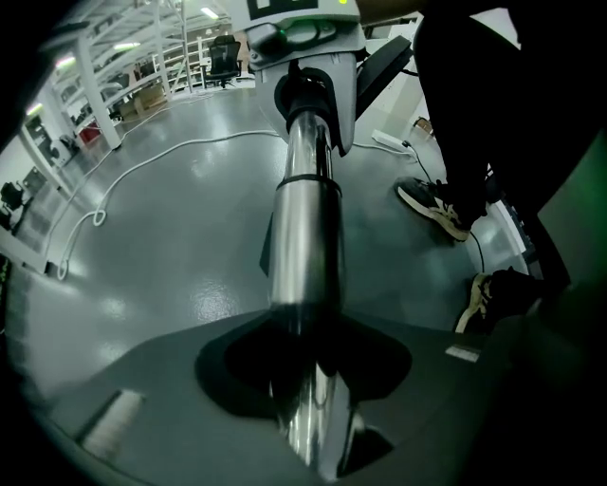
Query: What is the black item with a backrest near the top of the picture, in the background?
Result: An office chair
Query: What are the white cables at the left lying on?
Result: The grey floor
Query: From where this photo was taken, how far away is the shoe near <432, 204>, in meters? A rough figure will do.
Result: 0.33 m
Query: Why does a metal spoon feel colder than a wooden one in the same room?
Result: Metal conducts heat away from your hand faster than wood does.
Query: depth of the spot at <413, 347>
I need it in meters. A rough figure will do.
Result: 0.19 m
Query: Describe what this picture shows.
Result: A fisheye view looks along a shiny metal tube joined to a light grey device, with a person in dark trousers and sneakers standing on a glossy grey floor in a large indoor workspace.
